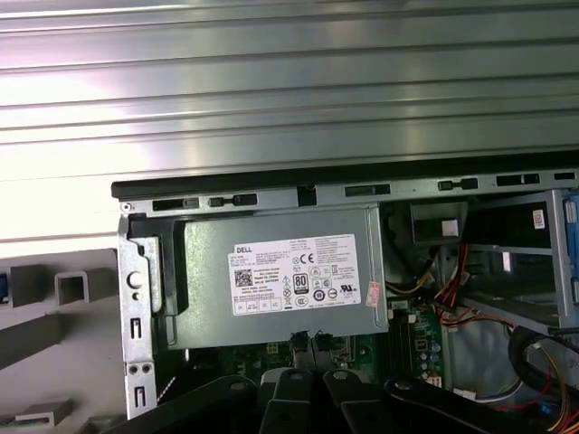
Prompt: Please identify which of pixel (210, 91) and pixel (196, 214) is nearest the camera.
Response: pixel (196, 214)

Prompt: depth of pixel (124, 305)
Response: 0.198m

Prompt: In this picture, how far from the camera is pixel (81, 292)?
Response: 0.348m

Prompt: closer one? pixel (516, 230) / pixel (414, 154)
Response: pixel (516, 230)

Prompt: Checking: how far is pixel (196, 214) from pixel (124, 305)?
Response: 0.064m

